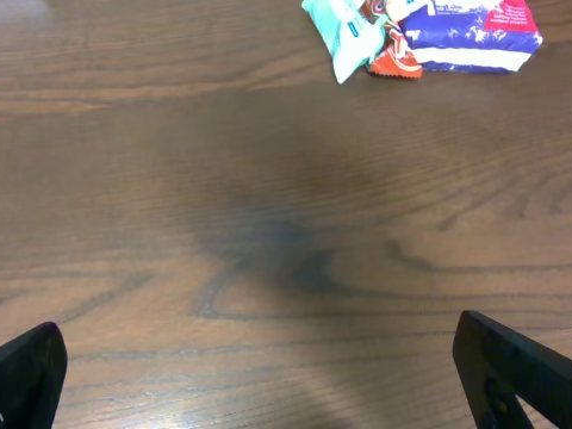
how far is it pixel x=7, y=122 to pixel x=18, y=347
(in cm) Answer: In the real scene, pixel x=7, y=122 and pixel x=18, y=347 are separated by 37.9 cm, point to point.
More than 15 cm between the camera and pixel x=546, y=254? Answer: yes
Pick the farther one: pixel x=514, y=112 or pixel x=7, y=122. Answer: Depth comparison of pixel x=514, y=112 and pixel x=7, y=122: the farther is pixel x=514, y=112.
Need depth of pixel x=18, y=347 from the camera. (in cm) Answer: The z-distance from the camera to pixel x=18, y=347 is 7.5 cm.
